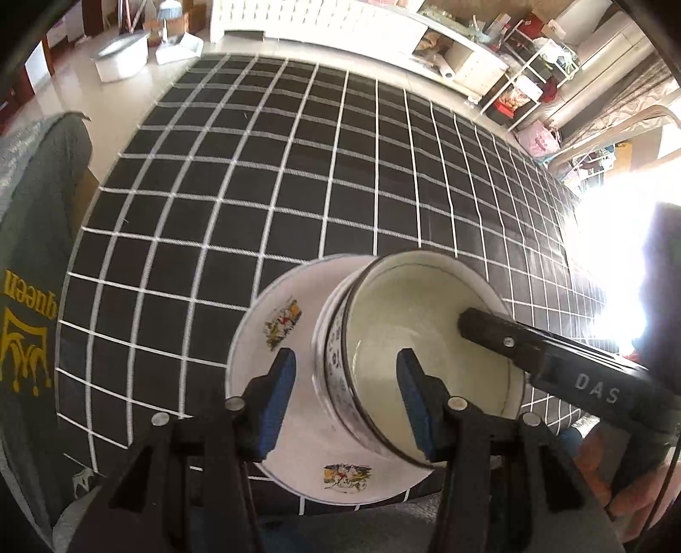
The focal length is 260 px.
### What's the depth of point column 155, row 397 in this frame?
122 millimetres

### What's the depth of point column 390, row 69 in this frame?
1107 millimetres

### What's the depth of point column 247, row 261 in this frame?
167 millimetres

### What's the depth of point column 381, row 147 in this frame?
237 millimetres

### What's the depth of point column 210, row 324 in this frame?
148 millimetres

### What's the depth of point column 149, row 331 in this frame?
132 millimetres

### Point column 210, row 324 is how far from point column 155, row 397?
64 millimetres

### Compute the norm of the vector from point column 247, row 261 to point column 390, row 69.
1576 millimetres

